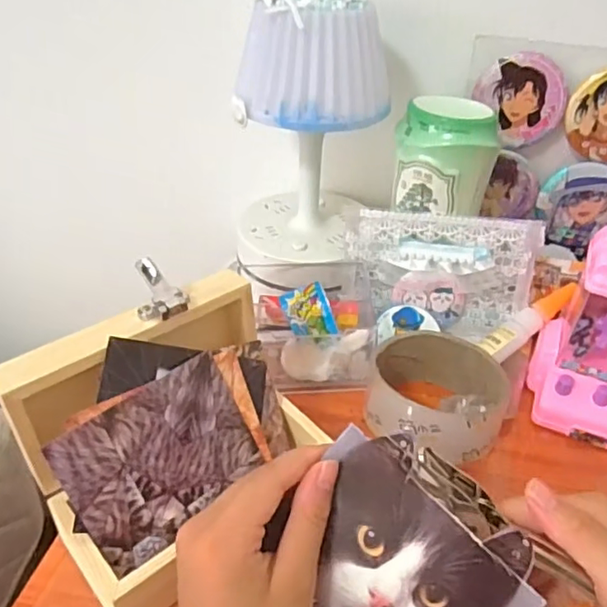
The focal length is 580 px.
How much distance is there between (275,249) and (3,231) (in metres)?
0.462

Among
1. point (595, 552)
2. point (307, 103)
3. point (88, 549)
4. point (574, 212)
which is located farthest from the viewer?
point (574, 212)

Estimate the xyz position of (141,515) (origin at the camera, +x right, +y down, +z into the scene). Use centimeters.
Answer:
(-8.5, 11.2, 30.3)

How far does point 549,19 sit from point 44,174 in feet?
2.510

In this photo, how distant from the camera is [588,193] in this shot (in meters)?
0.482

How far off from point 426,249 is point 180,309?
0.705ft

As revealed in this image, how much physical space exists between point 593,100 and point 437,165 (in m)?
0.143

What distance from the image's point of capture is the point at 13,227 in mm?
760

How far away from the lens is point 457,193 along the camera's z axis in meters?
0.430

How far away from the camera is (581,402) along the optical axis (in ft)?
1.333

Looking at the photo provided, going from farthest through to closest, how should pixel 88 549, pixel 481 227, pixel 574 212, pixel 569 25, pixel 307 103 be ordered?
1. pixel 569 25
2. pixel 574 212
3. pixel 481 227
4. pixel 307 103
5. pixel 88 549

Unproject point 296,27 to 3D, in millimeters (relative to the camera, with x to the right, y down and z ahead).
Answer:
(-5, -179, 379)

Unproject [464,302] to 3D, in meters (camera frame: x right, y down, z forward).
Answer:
(0.131, -0.001, 0.466)

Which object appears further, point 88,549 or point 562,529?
point 88,549

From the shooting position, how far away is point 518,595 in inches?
9.49

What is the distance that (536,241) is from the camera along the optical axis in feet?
1.424

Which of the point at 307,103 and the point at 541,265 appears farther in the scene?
the point at 541,265

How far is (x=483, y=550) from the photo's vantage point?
9.66 inches

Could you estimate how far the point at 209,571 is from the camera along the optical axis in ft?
0.732

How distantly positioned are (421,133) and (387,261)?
0.100m

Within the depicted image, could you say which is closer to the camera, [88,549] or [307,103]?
[88,549]

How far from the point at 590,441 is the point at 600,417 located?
1.9cm

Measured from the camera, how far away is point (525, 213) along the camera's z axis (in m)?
0.506
